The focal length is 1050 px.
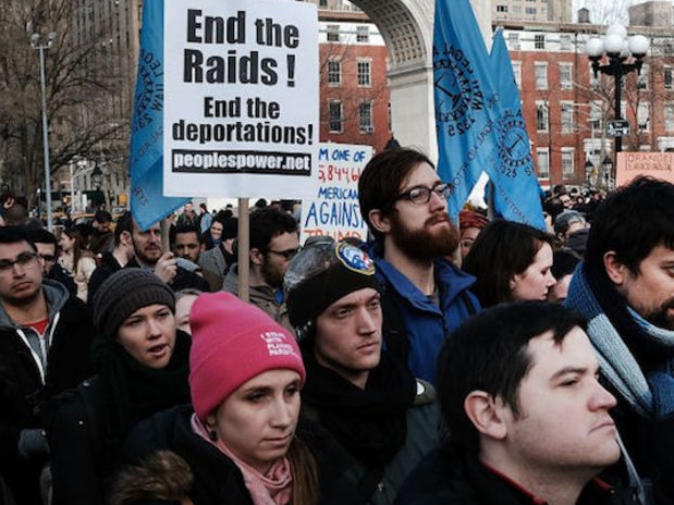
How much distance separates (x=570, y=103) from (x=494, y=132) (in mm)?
65630

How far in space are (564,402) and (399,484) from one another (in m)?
1.15

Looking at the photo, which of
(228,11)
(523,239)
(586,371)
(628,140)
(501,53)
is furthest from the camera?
(628,140)

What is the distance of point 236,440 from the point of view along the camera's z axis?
9.10 feet

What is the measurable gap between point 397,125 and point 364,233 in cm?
2746

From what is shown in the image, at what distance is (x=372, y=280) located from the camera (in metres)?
3.56

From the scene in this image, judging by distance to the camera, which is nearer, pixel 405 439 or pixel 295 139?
pixel 405 439

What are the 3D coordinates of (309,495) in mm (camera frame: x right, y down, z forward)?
(-71, 639, 2760)

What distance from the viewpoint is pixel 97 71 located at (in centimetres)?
4609

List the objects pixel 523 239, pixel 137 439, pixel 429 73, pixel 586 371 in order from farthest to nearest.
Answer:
pixel 429 73, pixel 523 239, pixel 137 439, pixel 586 371

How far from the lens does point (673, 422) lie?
2.52 meters

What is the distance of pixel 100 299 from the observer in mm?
4121

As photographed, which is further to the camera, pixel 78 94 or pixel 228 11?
pixel 78 94

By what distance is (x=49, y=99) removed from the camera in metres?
43.2

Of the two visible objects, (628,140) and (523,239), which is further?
(628,140)

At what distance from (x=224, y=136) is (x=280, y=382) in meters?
2.61

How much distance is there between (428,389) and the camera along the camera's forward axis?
3457 millimetres

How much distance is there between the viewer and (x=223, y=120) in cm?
525

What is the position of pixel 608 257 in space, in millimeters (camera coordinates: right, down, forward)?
(814, 15, 3113)

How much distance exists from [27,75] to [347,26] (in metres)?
30.9

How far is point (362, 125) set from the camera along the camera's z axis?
7038 centimetres

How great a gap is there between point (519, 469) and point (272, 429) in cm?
83

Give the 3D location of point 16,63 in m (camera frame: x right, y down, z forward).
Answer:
(-12.93, -7.65, 43.32)
